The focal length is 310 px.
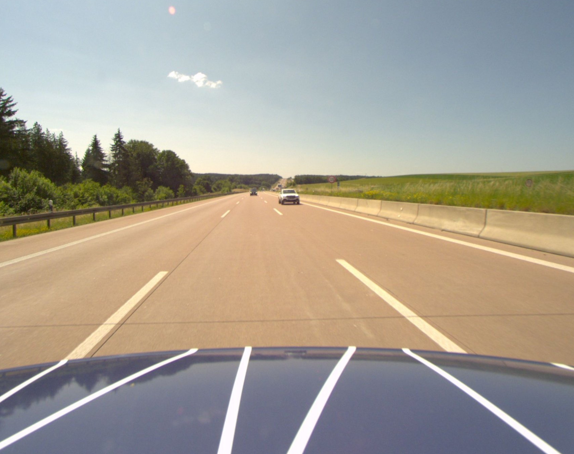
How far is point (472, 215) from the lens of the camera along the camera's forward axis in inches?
389

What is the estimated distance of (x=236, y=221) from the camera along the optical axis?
15867mm

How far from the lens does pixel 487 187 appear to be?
34.6 feet

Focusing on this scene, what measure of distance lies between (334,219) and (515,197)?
25.9 ft

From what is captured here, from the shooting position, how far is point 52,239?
34.8ft

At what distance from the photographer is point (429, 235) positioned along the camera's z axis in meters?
10.9

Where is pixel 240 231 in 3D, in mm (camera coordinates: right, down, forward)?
(-1914, 174, 12075)

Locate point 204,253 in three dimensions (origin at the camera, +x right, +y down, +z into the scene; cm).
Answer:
(-224, 70, 806)

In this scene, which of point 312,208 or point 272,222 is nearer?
point 272,222

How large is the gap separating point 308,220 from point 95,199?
57656 mm

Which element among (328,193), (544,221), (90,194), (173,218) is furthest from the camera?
(90,194)

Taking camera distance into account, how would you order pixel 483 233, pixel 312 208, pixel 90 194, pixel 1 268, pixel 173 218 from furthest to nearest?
pixel 90 194, pixel 312 208, pixel 173 218, pixel 483 233, pixel 1 268

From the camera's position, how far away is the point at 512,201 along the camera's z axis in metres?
9.42

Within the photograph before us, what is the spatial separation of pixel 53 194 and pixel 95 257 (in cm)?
4416

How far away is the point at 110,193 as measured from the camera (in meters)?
63.1

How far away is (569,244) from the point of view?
7.18 m

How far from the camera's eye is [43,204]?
1500 inches

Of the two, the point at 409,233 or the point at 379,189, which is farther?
the point at 379,189

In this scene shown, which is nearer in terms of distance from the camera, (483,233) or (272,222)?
(483,233)

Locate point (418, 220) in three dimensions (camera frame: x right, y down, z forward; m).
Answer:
(5.00, -0.33, 12.75)

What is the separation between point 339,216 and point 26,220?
48.9 feet

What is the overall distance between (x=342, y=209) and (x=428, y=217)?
10.3 meters

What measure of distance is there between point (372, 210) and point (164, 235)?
36.3 ft
